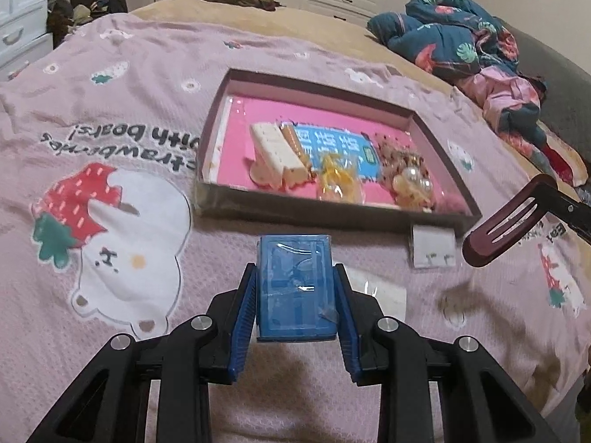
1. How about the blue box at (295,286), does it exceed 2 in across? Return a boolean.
False
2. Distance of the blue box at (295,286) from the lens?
9.6 cm
